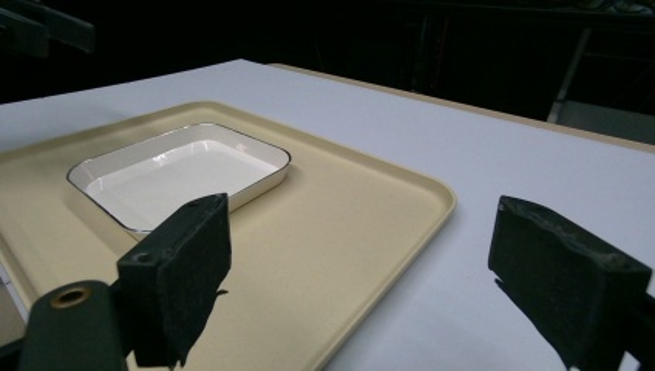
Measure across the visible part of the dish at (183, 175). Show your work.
Actual size ≈ 17.2 cm
Opposite edges: (92, 200), (280, 148)
Apparent size = √((280 − 92)² + (200 − 148)²) = 195 px
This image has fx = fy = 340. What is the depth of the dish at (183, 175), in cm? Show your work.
Depth = focal length × actual size ÷ apparent size = 340 × 17.2 ÷ 195 = 30.0 cm
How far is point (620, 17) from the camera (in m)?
0.880
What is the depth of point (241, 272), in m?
0.223
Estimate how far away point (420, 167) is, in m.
0.347
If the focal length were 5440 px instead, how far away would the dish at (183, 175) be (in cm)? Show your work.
Depth = focal length × actual size ÷ apparent size = 5440 × 17.2 ÷ 195 = 479.8 cm
